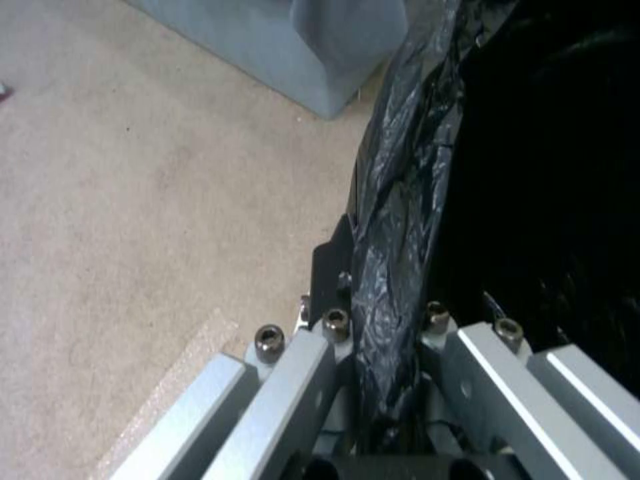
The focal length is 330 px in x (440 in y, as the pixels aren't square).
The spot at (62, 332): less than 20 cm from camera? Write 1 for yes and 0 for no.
0
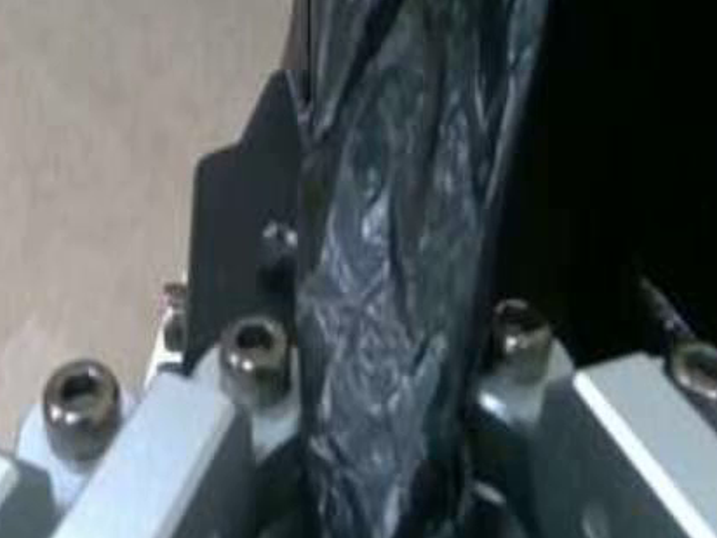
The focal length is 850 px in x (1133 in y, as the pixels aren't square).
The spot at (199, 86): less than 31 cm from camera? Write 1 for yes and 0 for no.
0
